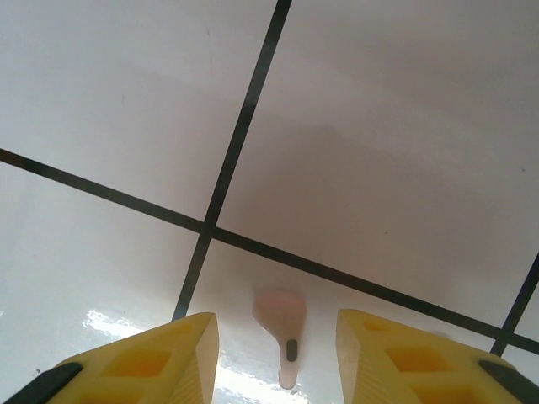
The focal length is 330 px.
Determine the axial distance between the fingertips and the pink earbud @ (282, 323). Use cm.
1.0 cm
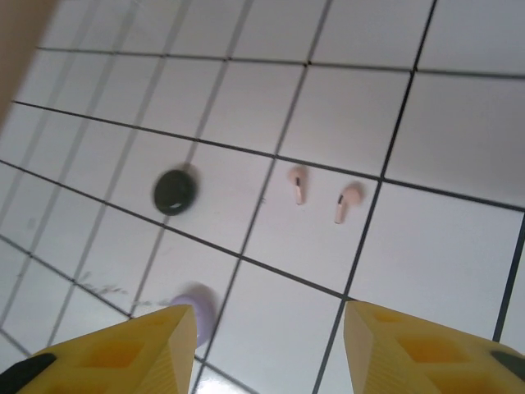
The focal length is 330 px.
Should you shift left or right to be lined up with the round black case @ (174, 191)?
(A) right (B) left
B
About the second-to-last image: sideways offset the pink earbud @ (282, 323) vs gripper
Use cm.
0.2 cm to the right
